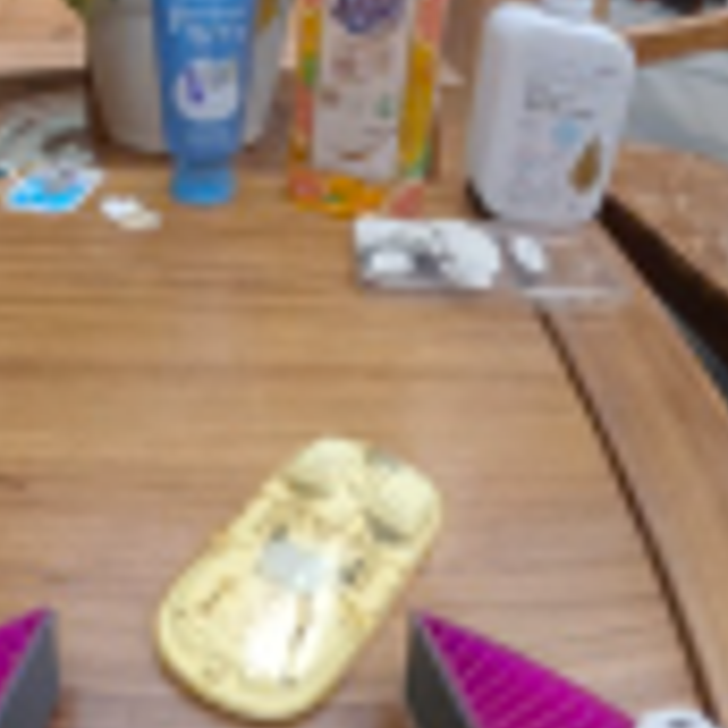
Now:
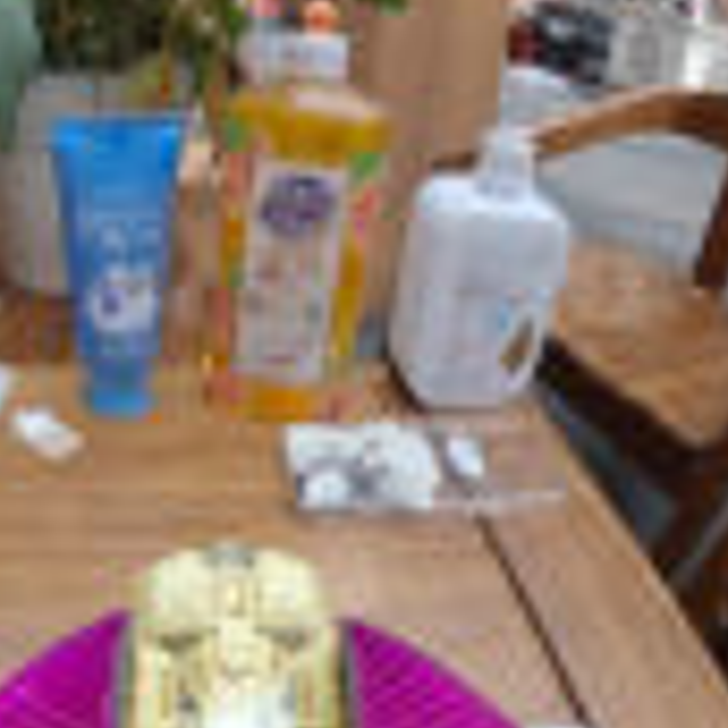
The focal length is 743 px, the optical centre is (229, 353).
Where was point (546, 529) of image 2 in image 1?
[605, 327]
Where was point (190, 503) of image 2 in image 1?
[258, 271]
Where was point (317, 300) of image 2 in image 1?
[387, 96]
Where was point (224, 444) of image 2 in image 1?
[297, 231]
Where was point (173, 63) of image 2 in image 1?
out of view
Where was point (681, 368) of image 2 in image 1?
out of view
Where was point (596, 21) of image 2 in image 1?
out of view
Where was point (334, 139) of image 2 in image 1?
out of view
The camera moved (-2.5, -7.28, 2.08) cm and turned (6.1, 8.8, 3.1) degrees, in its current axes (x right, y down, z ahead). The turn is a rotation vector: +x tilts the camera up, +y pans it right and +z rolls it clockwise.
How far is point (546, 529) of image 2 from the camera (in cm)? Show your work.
In image 1: (605, 327)
Lens distortion: too large to triangulate
Depth ~ 34.3 cm
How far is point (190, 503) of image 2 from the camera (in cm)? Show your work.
In image 1: (258, 271)
Lens distortion: small
With the camera's turn undone = (258, 271) rotated by (-6.1, -8.8, -3.1) degrees = (141, 352)
Shift in y = 352 - 503 = -151 px
Pixels from centre = 352 - 353 = -1 px
Depth = (focal length * move down - pixels from centre * move ahead) / shift = (743 * (-7.28) - (-1) * 2.08) / (-151) = (-5409.04 - (-2.08)) / (-151) = -5406.96 / (-151) = 35.8 cm
